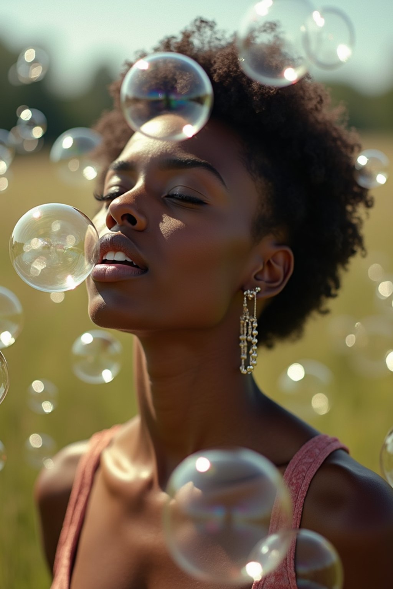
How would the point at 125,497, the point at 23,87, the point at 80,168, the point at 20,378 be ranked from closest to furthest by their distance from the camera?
1. the point at 125,497
2. the point at 80,168
3. the point at 20,378
4. the point at 23,87

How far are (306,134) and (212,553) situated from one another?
4.88 feet

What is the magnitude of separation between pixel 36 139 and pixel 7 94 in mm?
35937

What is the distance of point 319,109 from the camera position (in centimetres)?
279

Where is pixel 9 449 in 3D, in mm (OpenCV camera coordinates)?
(-1265, 1055, 5082)

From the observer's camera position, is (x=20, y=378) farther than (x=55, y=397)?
Yes

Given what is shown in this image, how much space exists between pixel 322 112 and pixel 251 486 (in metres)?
1.56

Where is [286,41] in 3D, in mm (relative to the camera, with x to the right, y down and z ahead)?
(311, -876, 2600)

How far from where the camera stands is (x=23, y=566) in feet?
12.9

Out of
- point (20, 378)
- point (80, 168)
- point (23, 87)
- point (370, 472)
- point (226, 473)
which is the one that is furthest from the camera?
point (23, 87)

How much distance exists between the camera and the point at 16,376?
262 inches

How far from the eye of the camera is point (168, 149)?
239 centimetres

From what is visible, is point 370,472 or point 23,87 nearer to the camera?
point 370,472

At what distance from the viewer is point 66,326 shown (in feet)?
28.0

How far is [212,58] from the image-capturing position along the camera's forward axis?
9.00 feet

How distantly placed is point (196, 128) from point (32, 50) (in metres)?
2.77

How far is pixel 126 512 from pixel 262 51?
5.43ft

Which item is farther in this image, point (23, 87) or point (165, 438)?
point (23, 87)

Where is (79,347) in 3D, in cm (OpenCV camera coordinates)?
(-53, 24, 341)

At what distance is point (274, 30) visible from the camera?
2.57 meters

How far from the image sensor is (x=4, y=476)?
4.66 m

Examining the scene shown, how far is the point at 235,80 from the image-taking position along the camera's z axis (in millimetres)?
2666

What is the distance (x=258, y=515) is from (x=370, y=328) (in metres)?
2.75
